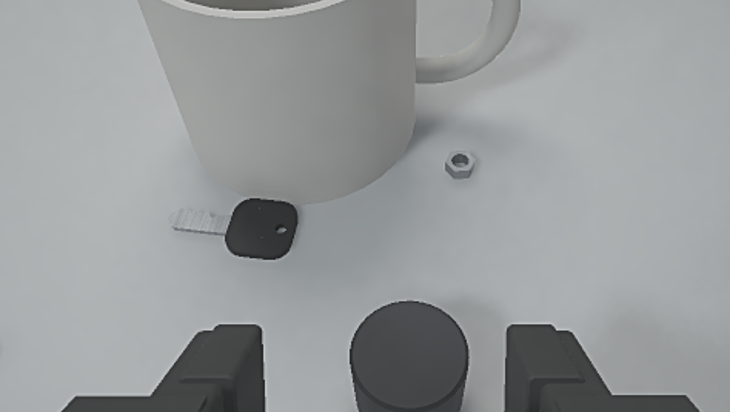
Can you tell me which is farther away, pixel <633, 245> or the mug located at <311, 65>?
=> pixel <633, 245>
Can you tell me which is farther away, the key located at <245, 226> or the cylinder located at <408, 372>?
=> the key
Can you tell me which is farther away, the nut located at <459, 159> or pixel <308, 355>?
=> the nut located at <459, 159>
